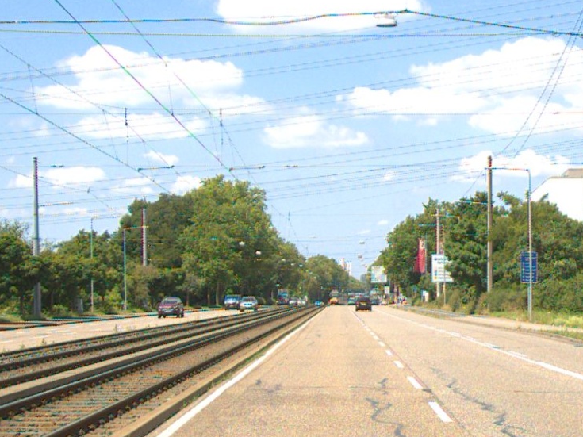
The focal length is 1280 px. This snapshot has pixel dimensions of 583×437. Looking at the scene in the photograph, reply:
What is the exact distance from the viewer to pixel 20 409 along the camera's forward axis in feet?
62.0

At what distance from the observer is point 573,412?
1682cm

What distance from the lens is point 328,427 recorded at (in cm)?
1501

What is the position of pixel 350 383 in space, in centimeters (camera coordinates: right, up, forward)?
(106, -278, 2255)

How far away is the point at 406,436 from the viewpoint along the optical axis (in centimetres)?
1410

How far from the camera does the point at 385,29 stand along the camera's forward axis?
35.6 meters

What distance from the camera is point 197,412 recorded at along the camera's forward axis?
16.6m

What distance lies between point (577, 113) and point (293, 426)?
3060cm

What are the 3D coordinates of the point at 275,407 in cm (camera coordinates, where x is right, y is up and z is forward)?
(-22, -247, 1752)

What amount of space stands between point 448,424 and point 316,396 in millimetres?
4634

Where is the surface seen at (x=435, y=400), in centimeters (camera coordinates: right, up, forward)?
(211, -255, 1859)

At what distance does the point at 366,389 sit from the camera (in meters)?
20.8

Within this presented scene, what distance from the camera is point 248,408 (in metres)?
17.4

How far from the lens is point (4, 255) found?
81100 mm
